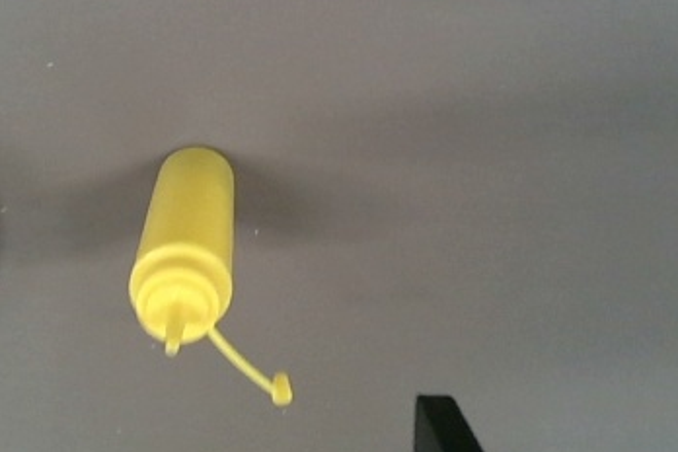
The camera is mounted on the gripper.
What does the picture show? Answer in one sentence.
A yellow squeeze bottle with a nozzle and a cap on a strap is on a plain grey surface, with part of a black object at the bottom edge.
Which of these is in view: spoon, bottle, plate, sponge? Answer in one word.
Bottle
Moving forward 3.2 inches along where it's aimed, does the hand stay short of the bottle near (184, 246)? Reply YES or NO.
YES
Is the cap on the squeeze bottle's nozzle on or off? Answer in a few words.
Off, hanging by its strap
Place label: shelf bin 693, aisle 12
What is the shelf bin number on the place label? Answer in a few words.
Bin 693
